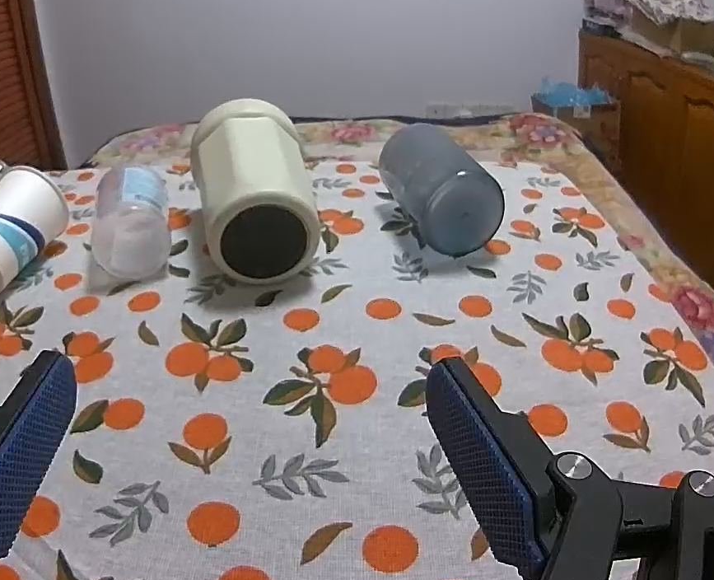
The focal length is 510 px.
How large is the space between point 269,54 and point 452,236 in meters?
2.006

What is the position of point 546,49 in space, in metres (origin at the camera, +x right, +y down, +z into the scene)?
(0.927, -1.049, 2.045)

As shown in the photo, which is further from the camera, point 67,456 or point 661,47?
point 661,47

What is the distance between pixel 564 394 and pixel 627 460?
0.167 feet

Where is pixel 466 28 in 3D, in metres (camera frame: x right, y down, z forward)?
(0.530, -1.115, 1.992)

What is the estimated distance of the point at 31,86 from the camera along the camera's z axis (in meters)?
1.109

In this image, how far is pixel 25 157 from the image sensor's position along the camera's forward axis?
3.657ft

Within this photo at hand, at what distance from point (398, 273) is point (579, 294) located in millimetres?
123

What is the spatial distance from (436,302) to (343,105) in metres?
2.047

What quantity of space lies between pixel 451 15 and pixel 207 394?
216.8 cm

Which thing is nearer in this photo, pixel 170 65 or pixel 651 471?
pixel 651 471

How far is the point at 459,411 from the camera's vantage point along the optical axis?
0.104 meters

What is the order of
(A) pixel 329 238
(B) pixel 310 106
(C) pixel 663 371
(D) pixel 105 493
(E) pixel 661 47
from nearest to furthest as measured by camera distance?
(D) pixel 105 493, (C) pixel 663 371, (A) pixel 329 238, (E) pixel 661 47, (B) pixel 310 106

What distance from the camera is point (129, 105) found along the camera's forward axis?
2.116 metres

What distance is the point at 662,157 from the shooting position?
1.518m

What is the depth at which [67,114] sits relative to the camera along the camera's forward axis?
6.936 feet

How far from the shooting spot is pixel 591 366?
10.16 inches

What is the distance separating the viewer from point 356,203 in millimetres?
418

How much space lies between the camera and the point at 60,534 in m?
0.165

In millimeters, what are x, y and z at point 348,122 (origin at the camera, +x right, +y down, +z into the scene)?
(-16, -500, 1469)

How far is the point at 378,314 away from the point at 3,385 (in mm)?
219

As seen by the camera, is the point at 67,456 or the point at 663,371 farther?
the point at 663,371

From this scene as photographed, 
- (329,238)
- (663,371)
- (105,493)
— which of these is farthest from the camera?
(329,238)
